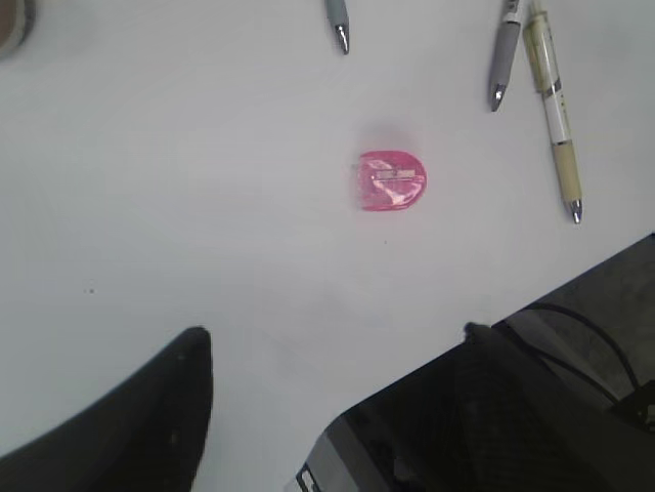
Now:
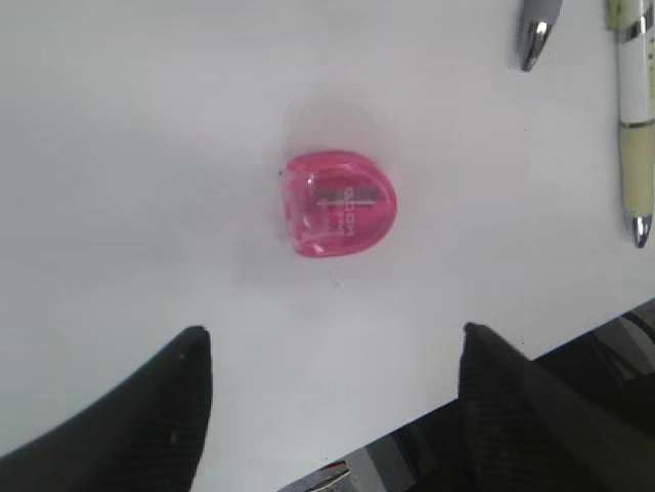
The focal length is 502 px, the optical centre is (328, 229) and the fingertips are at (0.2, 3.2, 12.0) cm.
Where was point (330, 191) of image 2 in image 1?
[385, 170]
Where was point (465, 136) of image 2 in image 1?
[461, 149]
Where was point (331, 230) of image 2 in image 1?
[387, 194]
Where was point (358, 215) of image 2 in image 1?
[404, 185]
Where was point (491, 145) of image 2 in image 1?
[478, 154]
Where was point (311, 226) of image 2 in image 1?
[374, 192]
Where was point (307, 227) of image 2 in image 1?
[371, 193]
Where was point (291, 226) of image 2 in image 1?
[360, 194]
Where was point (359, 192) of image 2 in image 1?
[403, 171]
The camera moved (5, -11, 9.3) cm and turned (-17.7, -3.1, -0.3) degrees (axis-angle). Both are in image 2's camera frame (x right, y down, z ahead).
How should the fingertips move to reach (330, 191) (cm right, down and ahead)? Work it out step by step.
Same point in image 1: (385, 170)
Lens distortion: small
Corrected for the turn = (385, 170) rotated by (17.7, 3.1, 0.3) degrees = (420, 0)
Shift in y = 0 - 191 = -191 px
Pixels from centre = 0 - 229 = -229 px
Depth = (focal length * move down - pixels from centre * move ahead) / shift = (502 * (-11) - (-229) * 9.3) / (-191) = (-5522 - (-2129.7)) / (-191) = -3392.3 / (-191) = 17.8 cm
Right of the camera = (x - centre x) * depth / focal length = (330 - 328) * 17.8 / 502 = 0.1 cm
Down from the camera = (y - centre y) * depth / focal length = (191 - 229) * 17.8 / 502 = -1.3 cm
From the fingertips = (right, down, depth) - fingertips = (0.1, -1.3, 17.8) - (0.2, 3.2, 12.0) = (-0.1, -4.5, 5.8) cm
Between the fingers? no
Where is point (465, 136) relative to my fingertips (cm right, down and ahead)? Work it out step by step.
Same point in image 1: (461, 149)
Lens distortion: small
Corrected for the turn = (461, 149) rotated by (17.7, 3.1, 0.3) degrees = (508, -26)
Shift in y = -26 - 136 = -162 px
Pixels from centre = -26 - 229 = -255 px
Depth = (focal length * move down - pixels from centre * move ahead) / shift = (502 * (-11) - (-255) * 9.3) / (-162) = (-5522 - (-2371.5)) / (-162) = -3150.5 / (-162) = 19.4 cm
Right of the camera = (x - centre x) * depth / focal length = (465 - 328) * 19.4 / 502 = 5.3 cm
Down from the camera = (y - centre y) * depth / focal length = (136 - 229) * 19.4 / 502 = -3.6 cm
From the fingertips = (right, down, depth) - fingertips = (5.3, -3.6, 19.4) - (0.2, 3.2, 12.0) = (5.1, -6.8, 7.4) cm
Between the fingers? no
